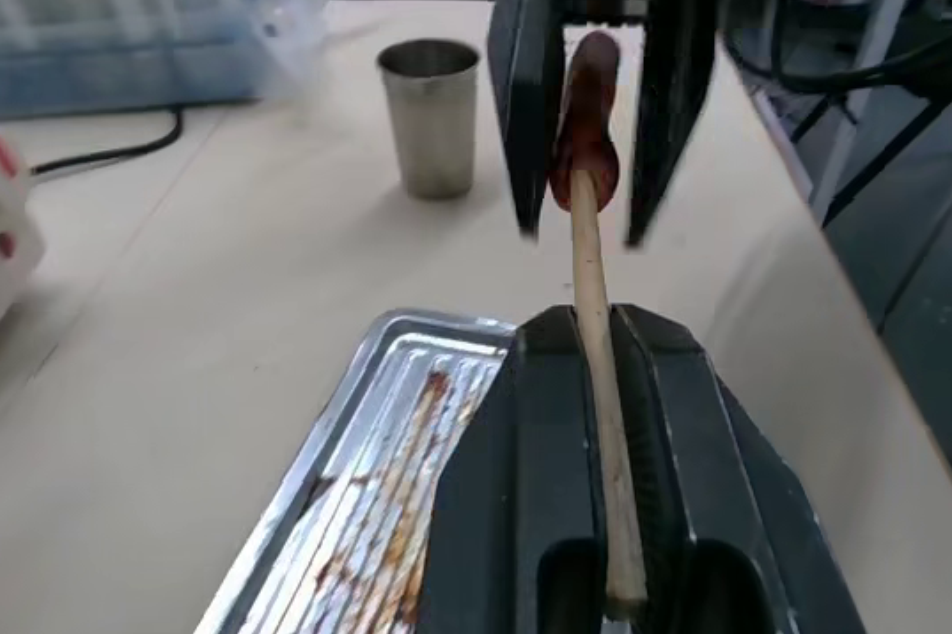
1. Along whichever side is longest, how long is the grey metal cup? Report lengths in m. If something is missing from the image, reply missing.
A ruler laid along the grey metal cup would read about 0.098 meters.
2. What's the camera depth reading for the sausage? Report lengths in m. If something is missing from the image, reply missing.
From the lens, the sausage is about 0.141 meters away.
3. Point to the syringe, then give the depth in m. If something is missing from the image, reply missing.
missing
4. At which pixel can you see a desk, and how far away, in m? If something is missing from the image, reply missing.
190,284, 0.377 meters
